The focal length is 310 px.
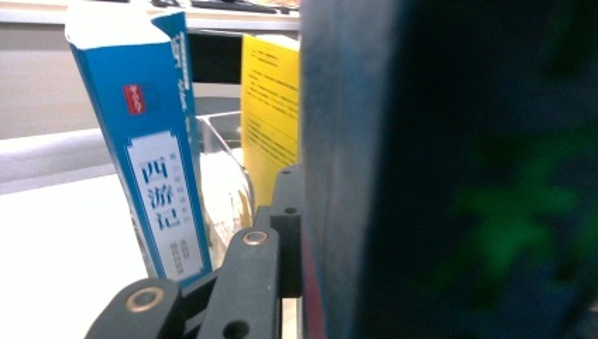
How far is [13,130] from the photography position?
117.8 centimetres

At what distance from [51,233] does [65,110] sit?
1171 millimetres

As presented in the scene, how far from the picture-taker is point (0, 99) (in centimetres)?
110.3

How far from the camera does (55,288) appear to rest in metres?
0.29

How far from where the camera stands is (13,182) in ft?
4.35

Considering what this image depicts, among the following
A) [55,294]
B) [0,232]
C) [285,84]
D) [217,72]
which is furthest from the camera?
[217,72]

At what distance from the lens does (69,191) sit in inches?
15.66

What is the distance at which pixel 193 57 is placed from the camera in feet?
3.07

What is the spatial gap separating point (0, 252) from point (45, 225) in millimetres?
44

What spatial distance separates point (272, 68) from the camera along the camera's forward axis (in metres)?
0.26

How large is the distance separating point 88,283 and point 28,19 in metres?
1.21

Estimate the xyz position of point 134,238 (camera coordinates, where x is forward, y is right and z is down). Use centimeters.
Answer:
(34.7, -18.8, 7.8)

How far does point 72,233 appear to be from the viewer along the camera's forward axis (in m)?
0.34

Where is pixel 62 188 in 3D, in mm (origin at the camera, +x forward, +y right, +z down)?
(401, -313, 25)

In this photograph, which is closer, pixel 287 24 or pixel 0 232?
pixel 0 232

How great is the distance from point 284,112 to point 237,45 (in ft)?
2.52

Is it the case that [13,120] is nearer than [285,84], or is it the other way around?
[285,84]

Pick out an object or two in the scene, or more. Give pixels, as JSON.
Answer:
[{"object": "blue book", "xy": [153, 154]}]
